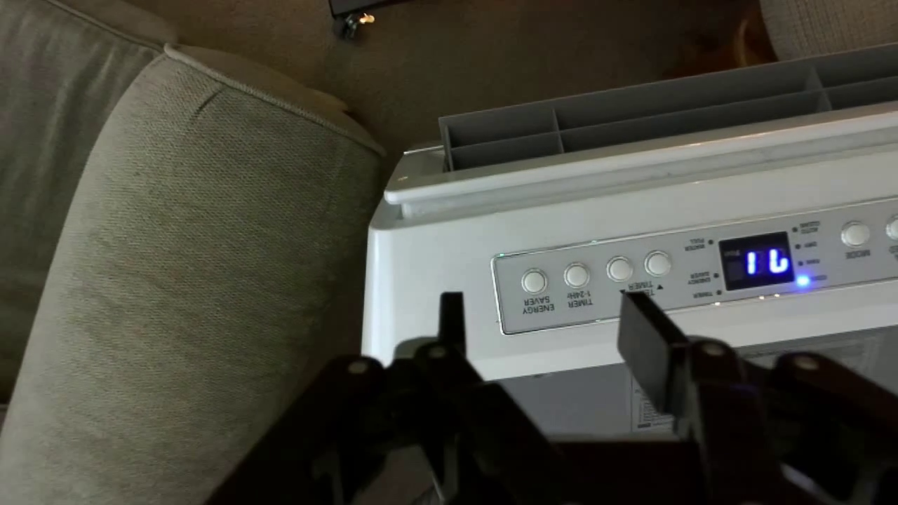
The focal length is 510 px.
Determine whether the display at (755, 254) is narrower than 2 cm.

no

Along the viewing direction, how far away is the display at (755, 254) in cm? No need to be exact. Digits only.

30

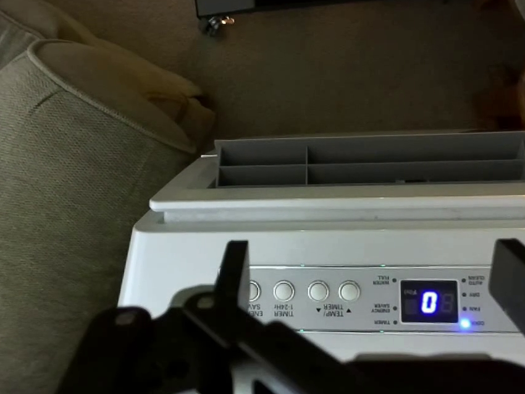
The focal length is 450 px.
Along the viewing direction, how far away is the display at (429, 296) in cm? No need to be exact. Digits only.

32

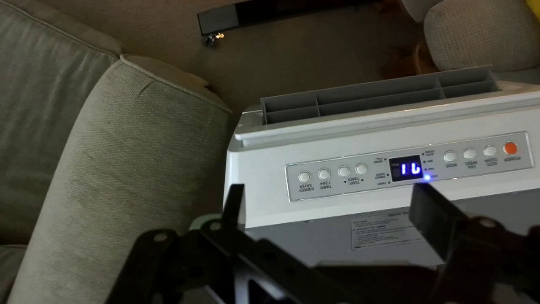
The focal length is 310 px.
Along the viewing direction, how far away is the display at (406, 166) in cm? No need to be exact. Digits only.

39

